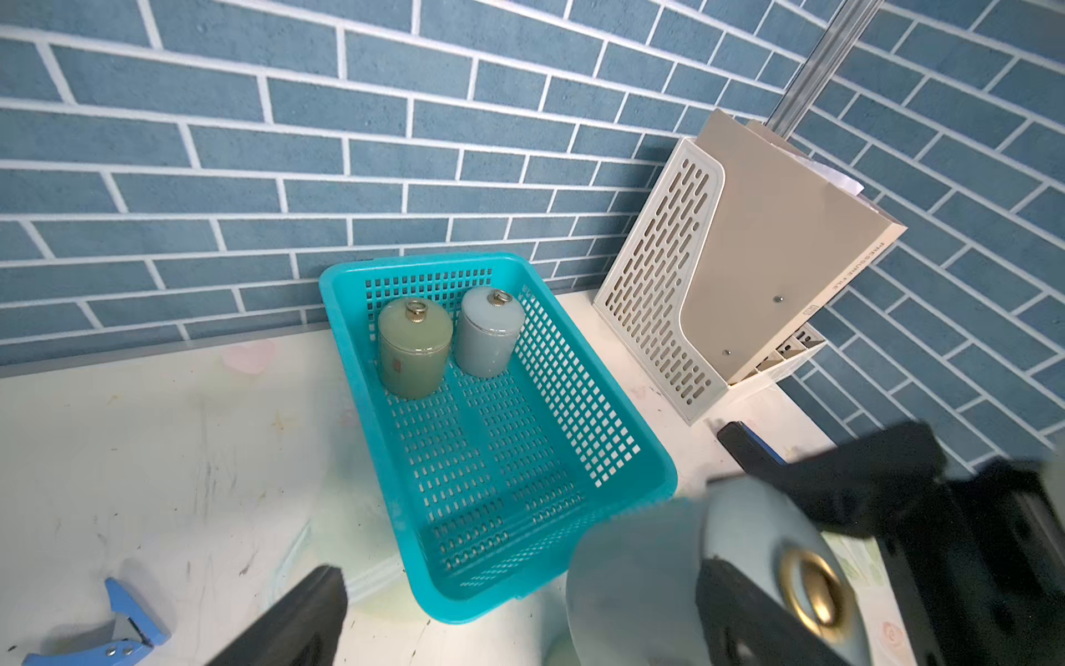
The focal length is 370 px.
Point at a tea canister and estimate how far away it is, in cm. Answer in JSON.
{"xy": [416, 329], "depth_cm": 40.3}
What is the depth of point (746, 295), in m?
0.47
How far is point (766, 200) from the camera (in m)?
0.43
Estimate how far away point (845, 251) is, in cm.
38.2
